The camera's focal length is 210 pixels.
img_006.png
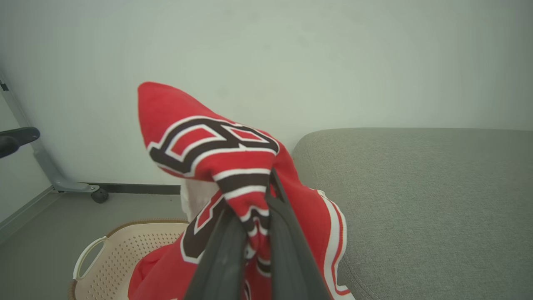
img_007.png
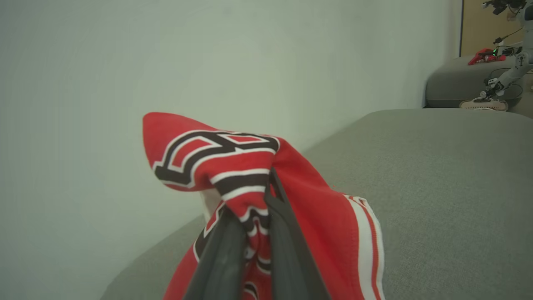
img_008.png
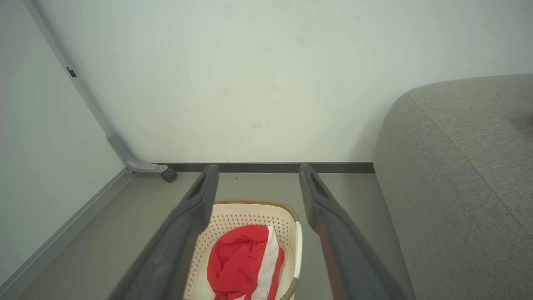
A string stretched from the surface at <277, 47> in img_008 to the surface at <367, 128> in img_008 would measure 13.6 inches.
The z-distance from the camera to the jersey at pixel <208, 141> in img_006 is 3.2 inches.
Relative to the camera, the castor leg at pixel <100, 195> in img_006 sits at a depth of 31.0 inches.
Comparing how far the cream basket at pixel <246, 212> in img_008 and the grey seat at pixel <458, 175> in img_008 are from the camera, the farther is the cream basket.
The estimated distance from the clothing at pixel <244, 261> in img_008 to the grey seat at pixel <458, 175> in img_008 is 17.7 inches.
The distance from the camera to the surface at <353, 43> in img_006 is 20.8 inches.
